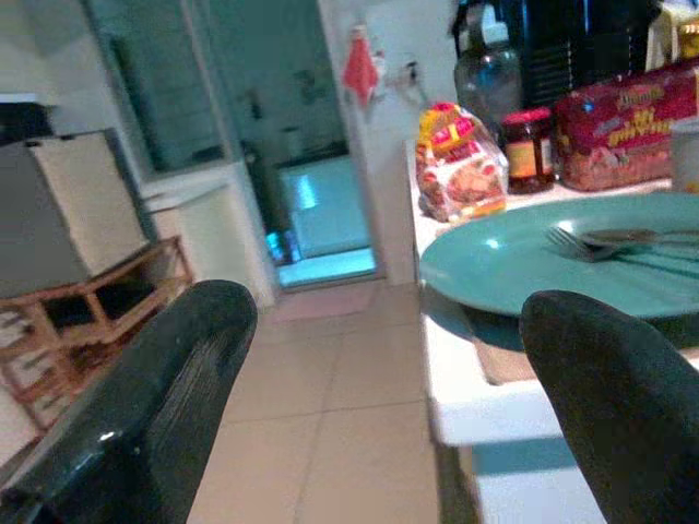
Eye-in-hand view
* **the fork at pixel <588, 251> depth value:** 12.9 inches.
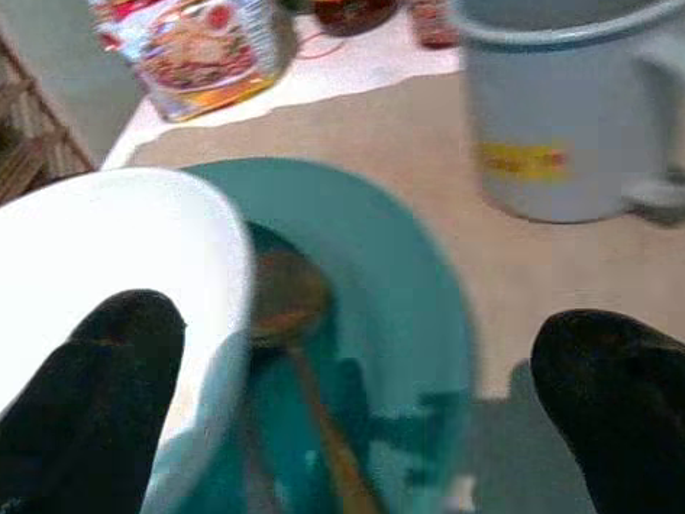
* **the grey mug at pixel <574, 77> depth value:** 6.8 inches.
